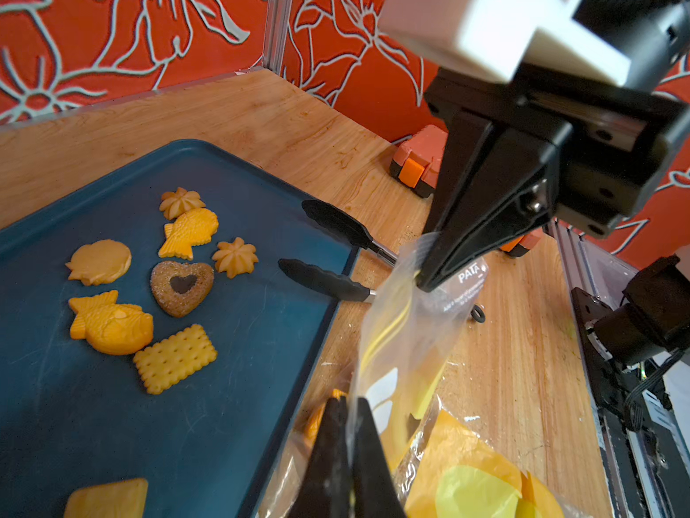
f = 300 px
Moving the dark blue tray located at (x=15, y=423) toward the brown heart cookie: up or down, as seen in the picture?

up

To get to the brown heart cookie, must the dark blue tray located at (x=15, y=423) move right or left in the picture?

right

